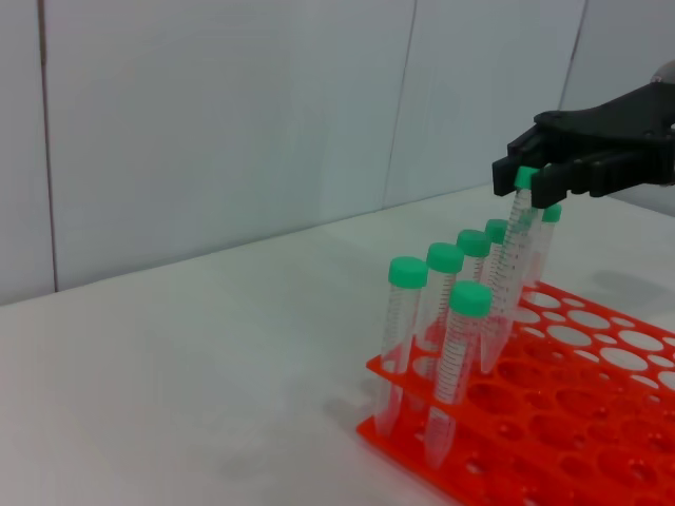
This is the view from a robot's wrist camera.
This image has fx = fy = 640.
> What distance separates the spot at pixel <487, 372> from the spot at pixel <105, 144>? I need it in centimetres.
I'd say 32.3 cm.
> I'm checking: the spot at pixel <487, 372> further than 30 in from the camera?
No
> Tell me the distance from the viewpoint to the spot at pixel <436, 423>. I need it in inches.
Roughly 13.7 in from the viewpoint.
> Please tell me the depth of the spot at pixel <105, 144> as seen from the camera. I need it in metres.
Roughly 0.488 m from the viewpoint.
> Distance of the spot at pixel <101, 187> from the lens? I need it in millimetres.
Estimated at 499 mm.
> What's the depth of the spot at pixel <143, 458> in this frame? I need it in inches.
Estimated at 13.8 in.
